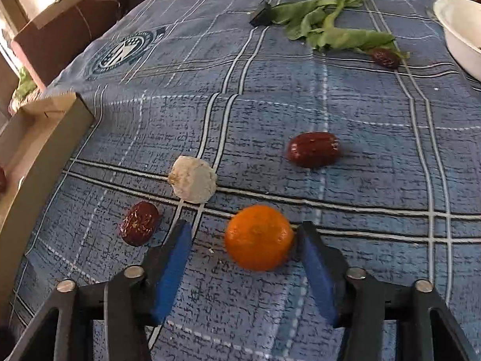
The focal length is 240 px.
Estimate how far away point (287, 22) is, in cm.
25.9
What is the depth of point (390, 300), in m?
0.060
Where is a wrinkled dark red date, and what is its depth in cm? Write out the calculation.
Position in the image: (310, 149)
Edge pixels: (313, 132), (313, 168)
Size in pixels = 168 − 132 = 36 px
Physical size ≈ 2.2 cm
Distance from the camera = focal length × physical size ÷ size in pixels = 240 × 2.2 ÷ 36 = 14.7 cm
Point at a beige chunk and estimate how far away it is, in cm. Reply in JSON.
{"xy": [192, 177], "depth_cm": 13.1}
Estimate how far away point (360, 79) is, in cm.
17.9
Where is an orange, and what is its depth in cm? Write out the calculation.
Position in the image: (258, 236)
Edge pixels: (226, 227), (290, 248)
Size in pixels = √((290 − 226)² + (248 − 227)²) = 67 px
Physical size ≈ 3.2 cm
Distance from the camera = focal length × physical size ÷ size in pixels = 240 × 3.2 ÷ 67 = 11.5 cm
